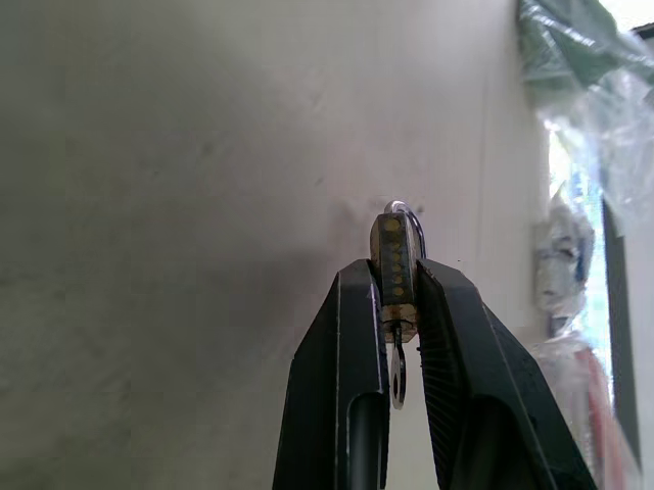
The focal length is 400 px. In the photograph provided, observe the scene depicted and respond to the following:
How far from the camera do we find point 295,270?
0.101 meters

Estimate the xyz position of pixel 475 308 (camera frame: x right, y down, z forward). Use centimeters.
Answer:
(2.7, 1.1, 7.1)

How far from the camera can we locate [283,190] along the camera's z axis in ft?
0.328

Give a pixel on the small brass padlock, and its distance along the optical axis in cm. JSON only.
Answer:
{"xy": [395, 267], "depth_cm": 9.0}

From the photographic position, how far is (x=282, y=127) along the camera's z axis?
0.101 meters

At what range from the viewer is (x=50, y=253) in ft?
0.201

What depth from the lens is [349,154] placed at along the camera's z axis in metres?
0.125

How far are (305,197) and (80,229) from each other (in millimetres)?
55

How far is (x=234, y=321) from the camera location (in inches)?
3.29

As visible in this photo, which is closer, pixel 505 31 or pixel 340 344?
pixel 340 344

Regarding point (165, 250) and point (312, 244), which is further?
point (312, 244)

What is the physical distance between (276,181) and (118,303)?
0.150 feet

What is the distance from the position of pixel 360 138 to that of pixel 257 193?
0.052 m

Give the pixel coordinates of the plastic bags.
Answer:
[582, 113]

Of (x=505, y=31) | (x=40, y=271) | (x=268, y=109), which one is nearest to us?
(x=40, y=271)

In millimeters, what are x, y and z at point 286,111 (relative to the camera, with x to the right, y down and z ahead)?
(-9, -34, 103)

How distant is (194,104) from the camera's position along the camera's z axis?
0.269 ft

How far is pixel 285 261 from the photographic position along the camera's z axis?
0.099m

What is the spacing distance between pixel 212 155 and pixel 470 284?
2.31 inches
